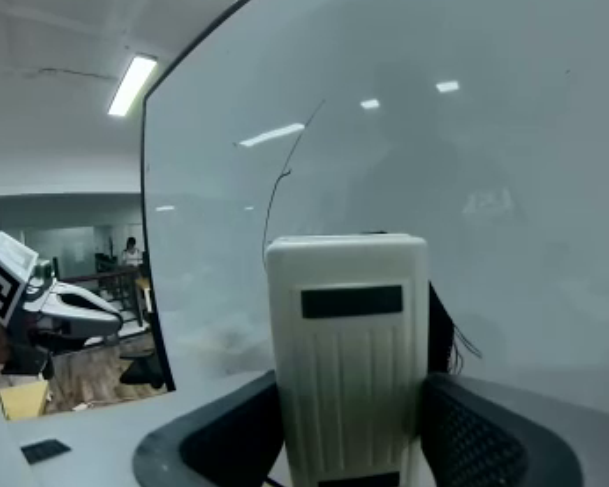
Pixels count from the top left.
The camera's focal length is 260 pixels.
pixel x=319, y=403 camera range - 8.2 centimeters.
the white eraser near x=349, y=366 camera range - 8.0 centimeters.
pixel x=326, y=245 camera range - 8.1 centimeters.
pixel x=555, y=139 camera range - 14.4 centimeters.
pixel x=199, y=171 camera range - 45.8 centimeters.
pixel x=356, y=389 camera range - 8.1 centimeters.
